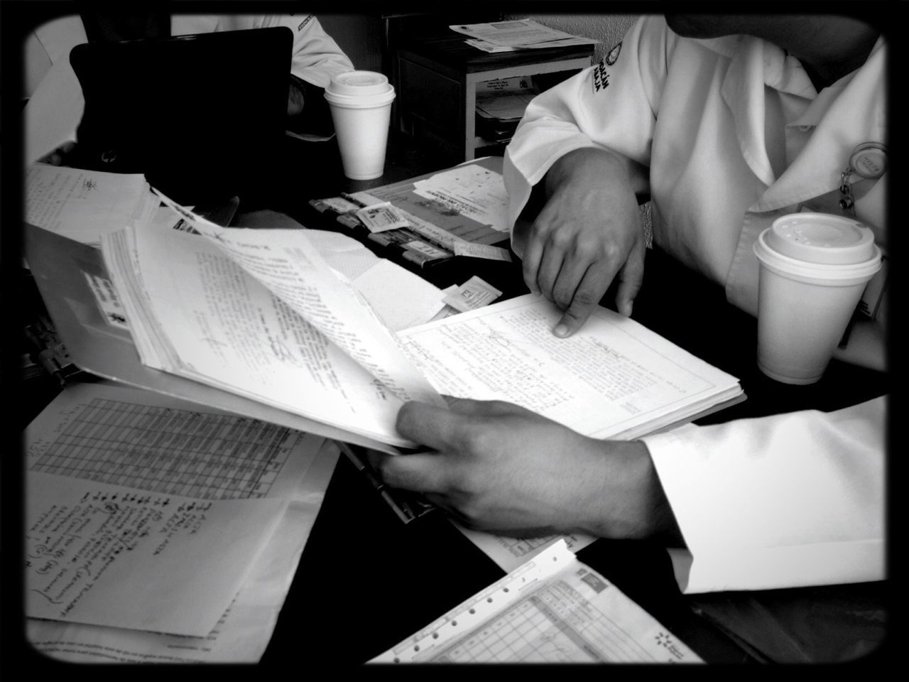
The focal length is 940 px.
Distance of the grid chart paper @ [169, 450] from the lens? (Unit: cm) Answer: 64.0
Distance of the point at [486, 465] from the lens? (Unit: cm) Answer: 56.6
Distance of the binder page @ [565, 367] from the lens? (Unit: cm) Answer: 71.6
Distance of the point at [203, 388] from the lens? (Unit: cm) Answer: 51.9
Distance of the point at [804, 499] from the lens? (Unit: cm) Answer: 58.2
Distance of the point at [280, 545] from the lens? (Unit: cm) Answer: 57.2
